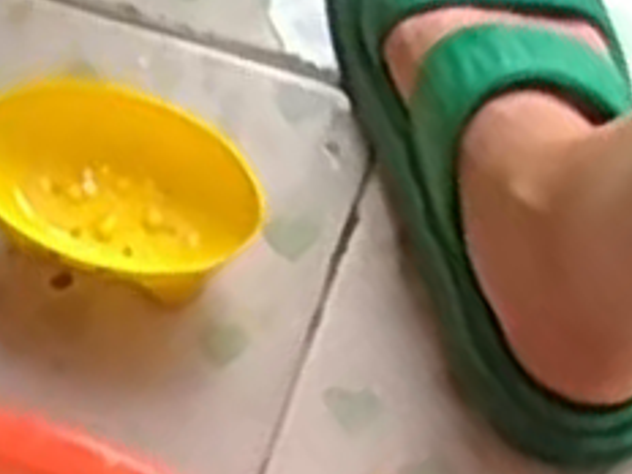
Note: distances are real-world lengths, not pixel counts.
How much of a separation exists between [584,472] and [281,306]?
0.142 metres

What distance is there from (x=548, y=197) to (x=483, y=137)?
6.8 cm

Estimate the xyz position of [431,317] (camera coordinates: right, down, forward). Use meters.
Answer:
(0.048, 0.034, 0.775)

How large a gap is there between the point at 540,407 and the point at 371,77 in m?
0.162

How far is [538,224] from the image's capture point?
2.209 feet

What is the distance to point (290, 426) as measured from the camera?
0.759 m

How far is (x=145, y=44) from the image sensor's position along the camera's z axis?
32.14 inches

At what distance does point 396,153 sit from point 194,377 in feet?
0.420

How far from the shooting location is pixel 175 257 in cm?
74.7

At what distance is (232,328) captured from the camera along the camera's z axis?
0.773 metres

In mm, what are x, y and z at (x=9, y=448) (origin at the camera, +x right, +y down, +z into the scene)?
(-106, 73, 622)

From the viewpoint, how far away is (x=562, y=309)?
69.5cm

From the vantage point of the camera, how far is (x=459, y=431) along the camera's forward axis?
29.97 inches

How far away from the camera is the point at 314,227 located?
0.790m

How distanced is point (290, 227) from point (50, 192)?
10.5 cm

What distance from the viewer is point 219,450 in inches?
29.78

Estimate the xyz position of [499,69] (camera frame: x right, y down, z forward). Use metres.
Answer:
(0.071, -0.065, 0.731)

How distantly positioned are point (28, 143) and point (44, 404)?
0.110 m
